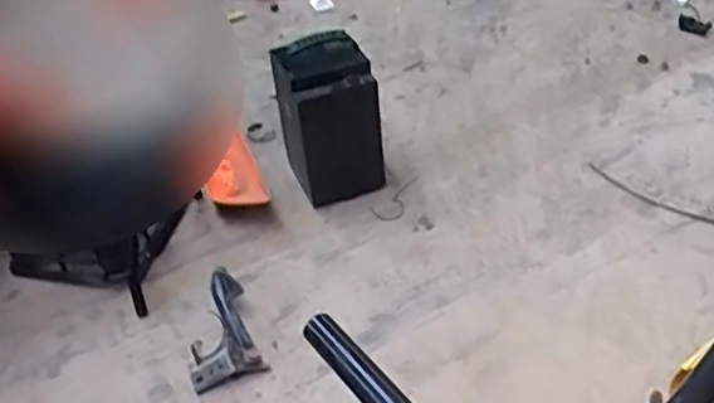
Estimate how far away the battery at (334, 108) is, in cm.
144.3
